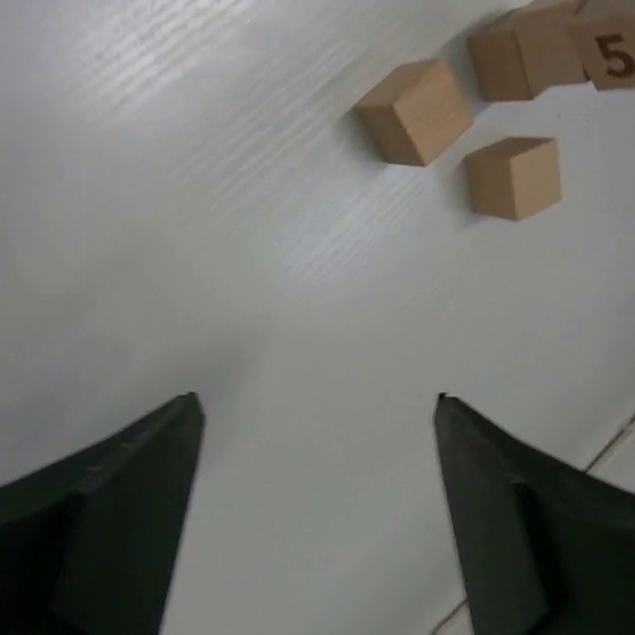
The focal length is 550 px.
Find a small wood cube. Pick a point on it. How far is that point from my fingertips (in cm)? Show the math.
Where the fingertips would meet: at (314, 408), depth ≈ 14.9 cm
Small wood cube: at (514, 175), depth ≈ 24.3 cm
Ahead = object depth − fingertip depth = 24.3 − 14.9 = 9.4 cm
Right of the fingertips ≈ 8.4 cm
Down from the fingertips ≈ -9.1 cm
Distance = √(ahead² + right² + down²) = √(9.4² + 8.4² + (-9.1)²) = 15.5 cm
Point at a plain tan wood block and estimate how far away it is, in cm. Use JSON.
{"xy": [496, 52], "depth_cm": 23.4}
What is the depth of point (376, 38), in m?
0.224
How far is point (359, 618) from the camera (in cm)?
33.4
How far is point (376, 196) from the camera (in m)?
0.247
